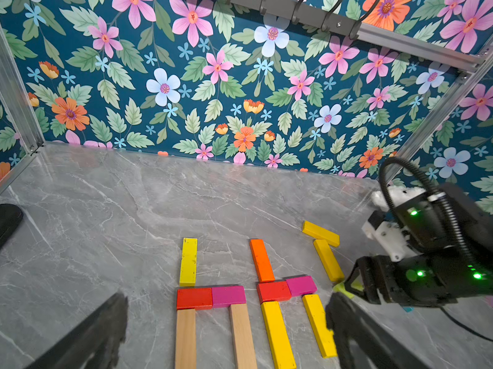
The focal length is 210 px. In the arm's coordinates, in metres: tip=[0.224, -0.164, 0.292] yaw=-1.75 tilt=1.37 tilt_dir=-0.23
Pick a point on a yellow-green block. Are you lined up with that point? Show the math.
Yellow-green block: pixel (314, 309)
Where the gripper would land if lowered vertically: below the image
Offset right in the image ≈ 0.222 m
Offset up in the image ≈ 0.121 m
Image right, in the arm's axes = (cos(yaw), sin(yaw)) = (cos(-1.75), sin(-1.75)) = (-0.178, -0.984)
Image up, in the arm's axes = (-sin(yaw), cos(yaw)) = (0.984, -0.178)
Move = offset right * image right + offset up * image up = 0.222 * (-0.178, -0.984) + 0.121 * (0.984, -0.178) = (0.080, -0.240) m
New position = tip + move = (0.224, -0.164) + (0.080, -0.240) = (0.304, -0.404) m
Distance to move = sqrt(0.080^2 + (-0.240)^2) = 0.253 m
Lined up (within 0.02 m)? 0.253 >= 0.02, so no
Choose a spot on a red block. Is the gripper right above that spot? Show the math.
Red block: pixel (195, 299)
Where the gripper would land if lowered vertically: below the image
Offset right in the image ≈ 0.001 m
Offset up in the image ≈ 0.118 m
Image right, in the arm's axes = (cos(yaw), sin(yaw)) = (cos(-1.75), sin(-1.75)) = (-0.178, -0.984)
Image up, in the arm's axes = (-sin(yaw), cos(yaw)) = (0.984, -0.178)
Move = offset right * image right + offset up * image up = 0.001 * (-0.178, -0.984) + 0.118 * (0.984, -0.178) = (0.116, -0.022) m
New position = tip + move = (0.224, -0.164) + (0.116, -0.022) = (0.340, -0.186) m
Distance to move = sqrt(0.116^2 + (-0.022)^2) = 0.118 m
Lined up (within 0.02 m)? 0.118 >= 0.02, so no
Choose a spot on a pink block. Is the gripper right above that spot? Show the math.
Pink block: pixel (226, 295)
Where the gripper would land if lowered vertically: below the image
Offset right in the image ≈ 0.055 m
Offset up in the image ≈ 0.130 m
Image right, in the arm's axes = (cos(yaw), sin(yaw)) = (cos(-1.75), sin(-1.75)) = (-0.178, -0.984)
Image up, in the arm's axes = (-sin(yaw), cos(yaw)) = (0.984, -0.178)
Move = offset right * image right + offset up * image up = 0.055 * (-0.178, -0.984) + 0.130 * (0.984, -0.178) = (0.118, -0.077) m
New position = tip + move = (0.224, -0.164) + (0.118, -0.077) = (0.342, -0.241) m
Distance to move = sqrt(0.118^2 + (-0.077)^2) = 0.141 m
Lined up (within 0.02 m)? 0.141 >= 0.02, so no
